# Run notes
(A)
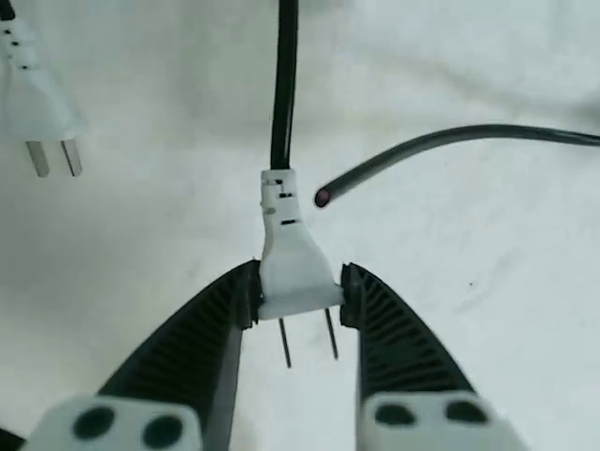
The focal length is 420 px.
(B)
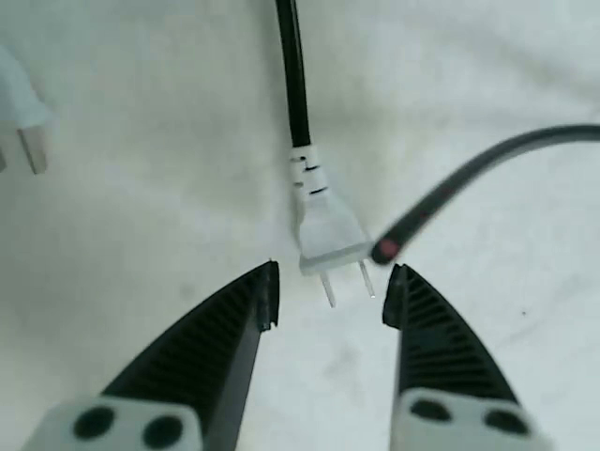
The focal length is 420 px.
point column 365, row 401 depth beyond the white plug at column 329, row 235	31 millimetres
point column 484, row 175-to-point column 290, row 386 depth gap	38 millimetres
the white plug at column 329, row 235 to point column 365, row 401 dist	77 millimetres
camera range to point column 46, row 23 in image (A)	149 millimetres
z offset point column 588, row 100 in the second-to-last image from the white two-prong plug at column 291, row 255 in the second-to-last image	30 millimetres
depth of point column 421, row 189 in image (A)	170 millimetres
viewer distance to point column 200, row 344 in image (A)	97 millimetres
